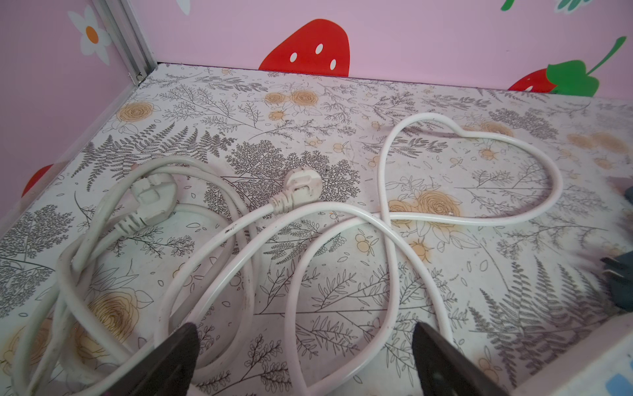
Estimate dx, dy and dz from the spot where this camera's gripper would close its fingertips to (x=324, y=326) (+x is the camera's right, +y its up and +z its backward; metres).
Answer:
(0.011, -0.027, -0.055)

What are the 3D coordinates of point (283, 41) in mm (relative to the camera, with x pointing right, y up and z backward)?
(-37, 225, -323)

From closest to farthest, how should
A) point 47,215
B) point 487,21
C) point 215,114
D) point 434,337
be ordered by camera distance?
point 434,337, point 47,215, point 215,114, point 487,21

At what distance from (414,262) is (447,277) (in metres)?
0.03

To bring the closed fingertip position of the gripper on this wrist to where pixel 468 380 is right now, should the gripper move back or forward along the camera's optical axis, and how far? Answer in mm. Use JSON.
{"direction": "back", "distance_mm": 28}

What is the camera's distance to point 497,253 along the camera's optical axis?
18.5 cm

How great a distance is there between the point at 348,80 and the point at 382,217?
24.0 centimetres

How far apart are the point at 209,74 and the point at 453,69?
0.38 m

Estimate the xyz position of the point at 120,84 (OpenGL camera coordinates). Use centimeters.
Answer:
(-27.9, 16.9, -32.8)

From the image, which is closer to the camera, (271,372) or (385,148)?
(271,372)

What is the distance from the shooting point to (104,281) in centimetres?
15.9

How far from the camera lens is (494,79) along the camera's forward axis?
0.36 meters

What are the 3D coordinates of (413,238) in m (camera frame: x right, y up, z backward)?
(0.090, -0.027, -0.190)

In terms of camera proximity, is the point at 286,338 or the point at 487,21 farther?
the point at 487,21

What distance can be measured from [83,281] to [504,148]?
0.41 m

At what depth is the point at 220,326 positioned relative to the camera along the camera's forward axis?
0.15m

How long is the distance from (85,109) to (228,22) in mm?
215

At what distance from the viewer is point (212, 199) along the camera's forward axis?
0.21m

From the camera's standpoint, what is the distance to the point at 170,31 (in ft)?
1.02

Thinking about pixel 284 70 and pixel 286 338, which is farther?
pixel 284 70

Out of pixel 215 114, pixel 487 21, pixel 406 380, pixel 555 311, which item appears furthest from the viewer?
pixel 487 21

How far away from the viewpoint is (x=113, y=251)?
172mm

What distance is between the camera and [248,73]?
0.34m

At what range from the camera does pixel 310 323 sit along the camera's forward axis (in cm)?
15.1

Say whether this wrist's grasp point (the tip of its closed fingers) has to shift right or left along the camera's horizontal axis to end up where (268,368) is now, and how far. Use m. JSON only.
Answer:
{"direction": "left", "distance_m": 0.025}

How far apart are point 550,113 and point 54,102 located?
66.1 cm

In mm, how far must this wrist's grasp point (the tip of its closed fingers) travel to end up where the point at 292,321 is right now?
53
